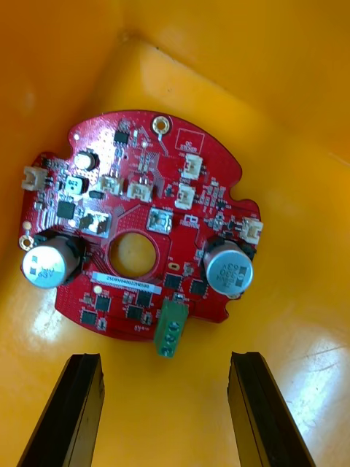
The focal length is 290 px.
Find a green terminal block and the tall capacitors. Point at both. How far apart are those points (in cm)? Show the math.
Green terminal block: pixel (169, 333), depth ~ 10.3 cm
Tall capacitors: pixel (230, 270), depth ~ 9.4 cm
Offset across the image ~ 3.1 cm
Depth offset = 10.3 - 9.4 = 0.9 cm
Distance = sqrt(offset across the image**2 + depth offset**2) = sqrt(3.1**2 + 0.9**2) = 3.2 cm
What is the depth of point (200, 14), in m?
0.090
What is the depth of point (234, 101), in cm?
11.7
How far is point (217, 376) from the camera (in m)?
0.123
